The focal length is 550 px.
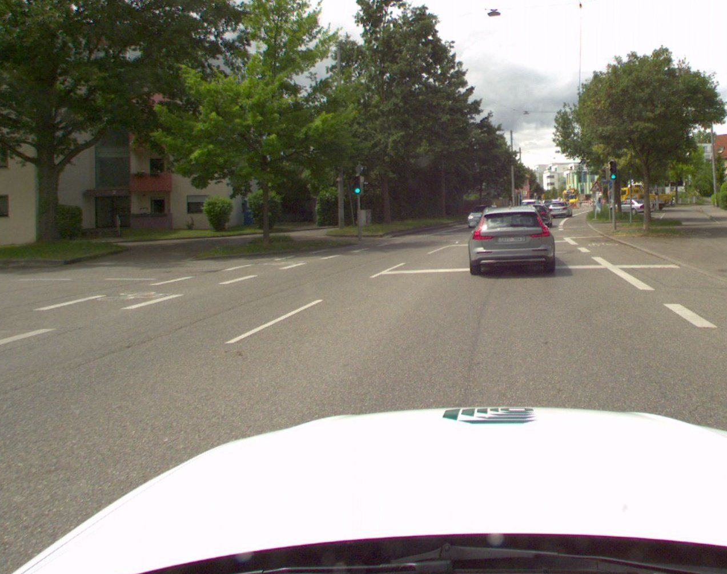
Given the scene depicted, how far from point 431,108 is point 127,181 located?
70.0 ft

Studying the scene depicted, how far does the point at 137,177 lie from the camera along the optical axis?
4007 cm

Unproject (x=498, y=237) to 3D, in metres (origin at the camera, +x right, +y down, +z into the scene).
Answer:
(2.66, -0.93, 10.57)

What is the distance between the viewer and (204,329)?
8.52 metres

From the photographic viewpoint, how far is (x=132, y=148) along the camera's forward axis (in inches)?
1571

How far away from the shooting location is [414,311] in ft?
26.5

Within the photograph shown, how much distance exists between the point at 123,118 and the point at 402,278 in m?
17.6

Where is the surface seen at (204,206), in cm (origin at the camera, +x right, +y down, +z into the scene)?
(-982, -529, 3829)

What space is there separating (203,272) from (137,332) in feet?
27.5

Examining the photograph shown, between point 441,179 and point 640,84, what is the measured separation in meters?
34.7

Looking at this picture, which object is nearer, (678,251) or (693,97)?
(678,251)

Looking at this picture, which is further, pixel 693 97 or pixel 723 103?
pixel 723 103

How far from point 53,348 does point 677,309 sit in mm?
8051

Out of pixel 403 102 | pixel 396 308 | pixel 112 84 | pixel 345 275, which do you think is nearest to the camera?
pixel 396 308

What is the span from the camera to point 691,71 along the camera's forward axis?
18.2m

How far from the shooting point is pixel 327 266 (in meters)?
16.2

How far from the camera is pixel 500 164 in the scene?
176ft

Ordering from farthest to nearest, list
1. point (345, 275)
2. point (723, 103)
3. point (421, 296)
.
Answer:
point (723, 103)
point (345, 275)
point (421, 296)

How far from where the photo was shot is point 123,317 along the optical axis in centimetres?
1007

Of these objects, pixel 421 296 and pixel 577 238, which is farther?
pixel 577 238

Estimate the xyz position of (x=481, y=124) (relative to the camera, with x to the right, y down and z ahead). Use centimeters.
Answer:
(991, -1330, 4409)

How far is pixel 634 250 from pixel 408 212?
114 feet

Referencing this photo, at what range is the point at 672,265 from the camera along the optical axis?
461 inches
